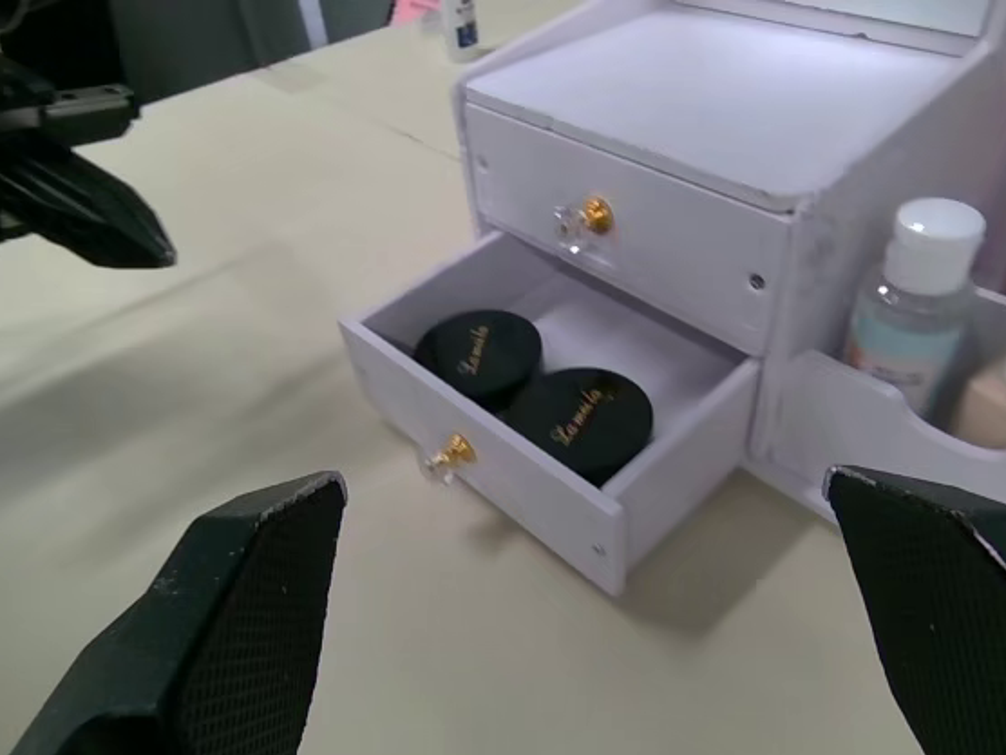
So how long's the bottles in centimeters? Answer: 5.6 centimetres
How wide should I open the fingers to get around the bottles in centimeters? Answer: 2.9 centimetres
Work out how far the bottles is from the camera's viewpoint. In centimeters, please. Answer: 21.2 centimetres
